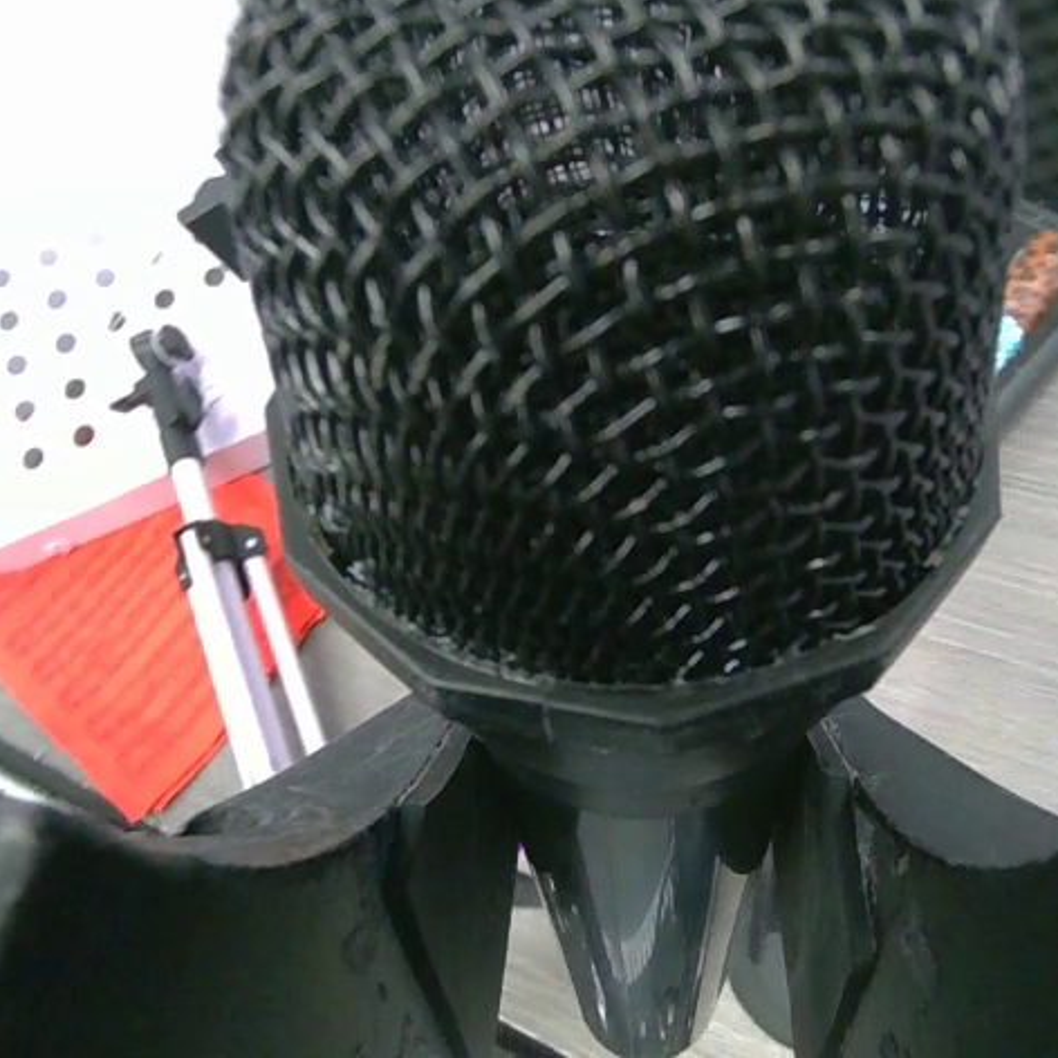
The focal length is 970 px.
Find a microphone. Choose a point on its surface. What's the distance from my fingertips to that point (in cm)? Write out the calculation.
Where the fingertips would meet: pixel (646, 632), depth ≈ 14.9 cm
Microphone: pixel (624, 205), depth ≈ 5.7 cm
Ahead = object depth − fingertip depth = 5.7 − 14.9 = -9.2 cm
Right of the fingertips ≈ 0.1 cm
Down from the fingertips ≈ -3.5 cm
Total distance = √(ahead² + right² + down²) = √((-9.2)² + 0.1² + (-3.5)²) = 9.8 cm
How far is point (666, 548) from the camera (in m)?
0.067
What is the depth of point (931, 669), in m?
0.559
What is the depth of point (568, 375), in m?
0.061
